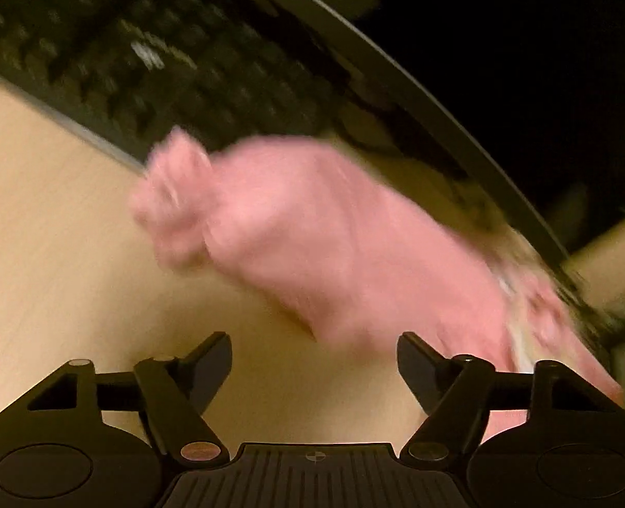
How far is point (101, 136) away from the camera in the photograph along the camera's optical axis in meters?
0.170

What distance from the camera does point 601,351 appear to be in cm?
48.5

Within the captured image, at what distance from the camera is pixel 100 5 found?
164mm

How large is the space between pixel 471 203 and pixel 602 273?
0.300 m

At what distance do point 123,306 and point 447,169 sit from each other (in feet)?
1.081

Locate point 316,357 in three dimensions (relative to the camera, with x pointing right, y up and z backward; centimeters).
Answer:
(0.2, -5.6, -20.3)

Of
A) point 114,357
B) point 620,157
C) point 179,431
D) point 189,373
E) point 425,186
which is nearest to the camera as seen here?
point 179,431

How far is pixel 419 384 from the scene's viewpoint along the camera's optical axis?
117 millimetres

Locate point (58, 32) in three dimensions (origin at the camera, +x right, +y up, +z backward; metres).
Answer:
(-0.142, 0.121, -0.153)

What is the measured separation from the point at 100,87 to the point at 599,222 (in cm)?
32.4

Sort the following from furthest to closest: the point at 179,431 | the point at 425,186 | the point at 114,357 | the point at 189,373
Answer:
the point at 425,186 > the point at 114,357 > the point at 189,373 > the point at 179,431

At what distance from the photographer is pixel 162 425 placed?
0.222 ft

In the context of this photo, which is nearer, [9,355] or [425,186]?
[9,355]

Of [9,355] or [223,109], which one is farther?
[223,109]

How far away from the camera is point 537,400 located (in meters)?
0.071

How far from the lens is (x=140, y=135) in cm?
17.4

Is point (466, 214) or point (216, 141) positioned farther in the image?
point (466, 214)

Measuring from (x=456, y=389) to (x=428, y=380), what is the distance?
0.029m

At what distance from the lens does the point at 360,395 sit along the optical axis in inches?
8.19

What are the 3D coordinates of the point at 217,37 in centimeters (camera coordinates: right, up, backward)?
(-5.6, 12.6, -19.6)

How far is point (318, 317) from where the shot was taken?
204 millimetres

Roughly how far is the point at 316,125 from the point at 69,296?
0.532ft

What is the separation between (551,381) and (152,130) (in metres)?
0.195
